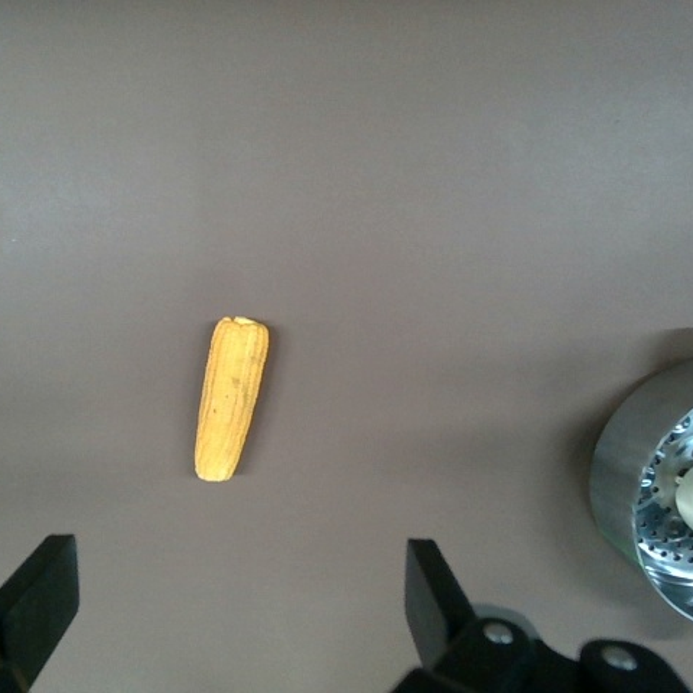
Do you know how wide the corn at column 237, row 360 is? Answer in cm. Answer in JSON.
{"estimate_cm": 4.8}
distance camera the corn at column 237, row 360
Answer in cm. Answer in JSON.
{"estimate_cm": 49.5}
